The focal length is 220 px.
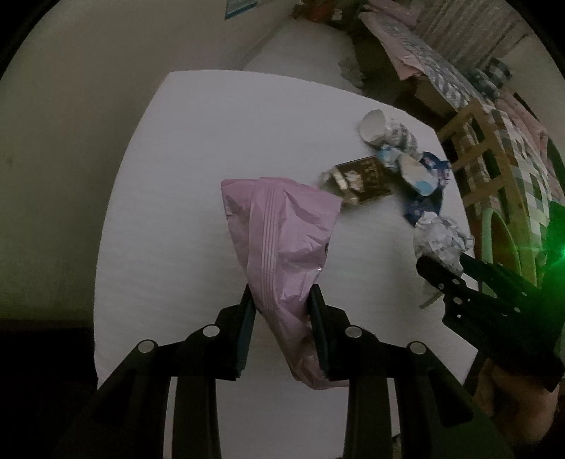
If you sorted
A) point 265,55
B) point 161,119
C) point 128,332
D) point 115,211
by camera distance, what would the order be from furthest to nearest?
1. point 265,55
2. point 161,119
3. point 115,211
4. point 128,332

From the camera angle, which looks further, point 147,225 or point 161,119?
point 161,119

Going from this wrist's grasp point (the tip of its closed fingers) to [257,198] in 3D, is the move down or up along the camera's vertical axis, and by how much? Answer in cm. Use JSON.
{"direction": "up", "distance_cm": 5.4}

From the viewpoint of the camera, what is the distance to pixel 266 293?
9.7 centimetres

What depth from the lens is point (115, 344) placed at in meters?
0.14

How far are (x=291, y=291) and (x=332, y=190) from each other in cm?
15.0

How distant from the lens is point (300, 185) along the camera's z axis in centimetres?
11.7

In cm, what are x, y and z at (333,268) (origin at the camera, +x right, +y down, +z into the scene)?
(4.9, 3.0, 20.7)

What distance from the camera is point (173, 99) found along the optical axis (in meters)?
0.23

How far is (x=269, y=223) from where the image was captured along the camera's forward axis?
0.336 feet

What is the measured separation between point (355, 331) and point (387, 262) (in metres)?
0.17

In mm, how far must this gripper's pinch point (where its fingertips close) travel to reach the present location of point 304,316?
28

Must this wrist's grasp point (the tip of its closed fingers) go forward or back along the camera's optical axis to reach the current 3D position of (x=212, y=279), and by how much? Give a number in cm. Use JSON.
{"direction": "forward", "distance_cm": 4.8}

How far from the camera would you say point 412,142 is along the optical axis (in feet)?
0.83

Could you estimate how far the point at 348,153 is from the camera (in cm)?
25.8

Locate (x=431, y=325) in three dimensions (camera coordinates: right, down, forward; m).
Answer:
(0.191, 0.114, 0.216)

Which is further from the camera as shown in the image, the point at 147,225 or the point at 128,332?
the point at 147,225

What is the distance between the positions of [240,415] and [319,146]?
0.997 feet

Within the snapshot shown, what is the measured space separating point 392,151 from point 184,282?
0.891 feet

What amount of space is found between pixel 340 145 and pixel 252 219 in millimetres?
211

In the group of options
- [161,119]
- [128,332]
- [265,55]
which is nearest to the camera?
[128,332]

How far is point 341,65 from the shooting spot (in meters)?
1.14

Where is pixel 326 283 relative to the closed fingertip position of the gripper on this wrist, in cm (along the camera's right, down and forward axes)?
(4.2, 0.9, 7.0)

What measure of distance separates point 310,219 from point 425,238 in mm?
121

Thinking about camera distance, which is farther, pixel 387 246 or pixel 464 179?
pixel 464 179

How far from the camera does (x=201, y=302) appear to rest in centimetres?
17.1

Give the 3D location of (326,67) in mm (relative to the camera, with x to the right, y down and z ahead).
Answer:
(288, -1128, 1100)
